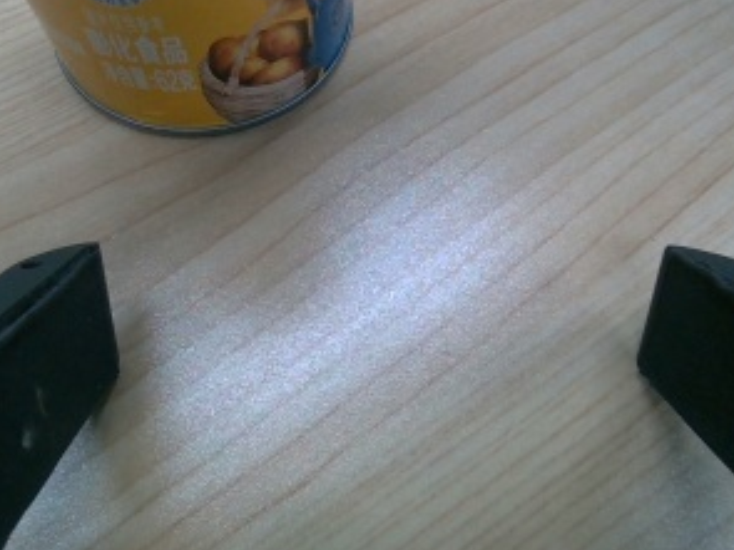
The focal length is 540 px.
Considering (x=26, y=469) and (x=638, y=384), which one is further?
(x=638, y=384)

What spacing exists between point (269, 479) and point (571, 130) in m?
0.095

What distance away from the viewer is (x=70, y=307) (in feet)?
0.221

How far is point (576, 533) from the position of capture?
0.089m

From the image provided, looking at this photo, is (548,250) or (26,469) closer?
(26,469)

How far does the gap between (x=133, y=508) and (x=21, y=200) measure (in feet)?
0.217

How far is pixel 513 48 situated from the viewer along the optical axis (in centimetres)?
12.9

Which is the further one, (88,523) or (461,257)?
(461,257)

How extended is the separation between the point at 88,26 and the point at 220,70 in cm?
2.3

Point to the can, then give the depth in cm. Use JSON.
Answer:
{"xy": [200, 38], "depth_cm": 9.3}

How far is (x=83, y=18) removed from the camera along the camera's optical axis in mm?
89

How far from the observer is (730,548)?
89 millimetres

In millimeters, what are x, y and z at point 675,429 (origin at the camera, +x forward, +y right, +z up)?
(97, 54, -27)

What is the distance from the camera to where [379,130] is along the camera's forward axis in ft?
0.387

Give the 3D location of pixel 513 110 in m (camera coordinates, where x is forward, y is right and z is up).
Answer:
(0.122, 0.033, 0.037)

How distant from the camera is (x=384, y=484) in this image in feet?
0.296

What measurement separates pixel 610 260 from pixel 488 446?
0.045 metres

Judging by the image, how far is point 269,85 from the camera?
0.109 m
